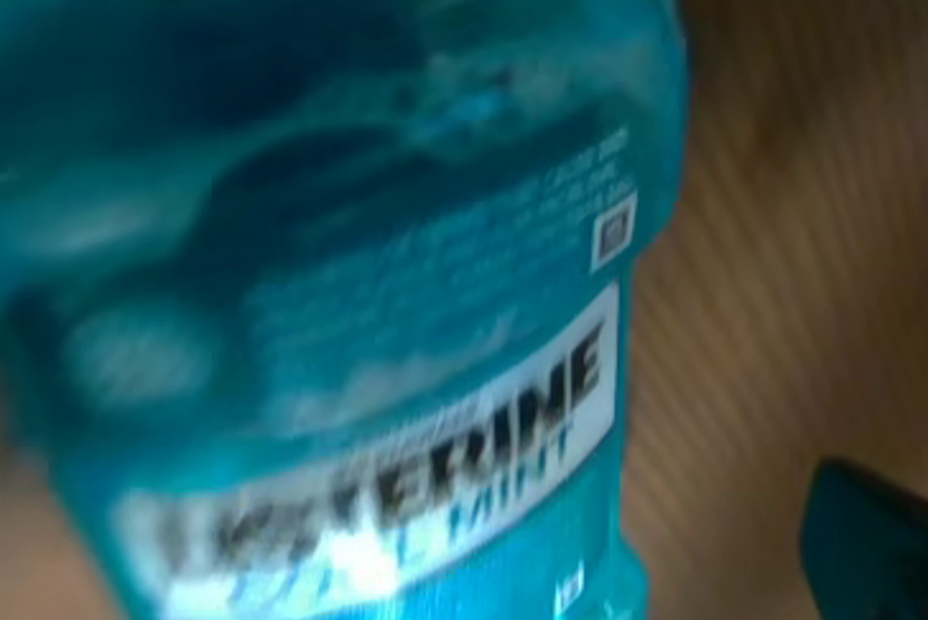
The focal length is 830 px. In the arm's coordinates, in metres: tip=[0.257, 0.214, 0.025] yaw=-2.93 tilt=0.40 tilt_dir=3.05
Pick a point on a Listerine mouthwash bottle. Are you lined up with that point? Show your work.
Listerine mouthwash bottle: at (327, 228)
Going straight down, the gripper lands at: (358, 538)
Offset right in the picture ≈ -0.002 m
Offset up in the picture ≈ 0.040 m
Picture right, in the arm's axes = (cos(yaw), sin(yaw)) = (cos(-2.93), sin(-2.93)) = (-0.978, -0.210)
Picture up, in the arm's axes = (-sin(yaw), cos(yaw)) = (0.210, -0.978)
Move = offset right * picture right + offset up * picture up = -0.002 * (-0.978, -0.210) + 0.040 * (0.210, -0.978) = (0.010, -0.039) m
Goal = tip + move = (0.257, 0.214) + (0.010, -0.039) = (0.267, 0.175) m
Distance to move = sqrt(0.010^2 + (-0.039)^2) = 0.040 m
Lined up (within 0.02 m)? 0.040 >= 0.02, so no
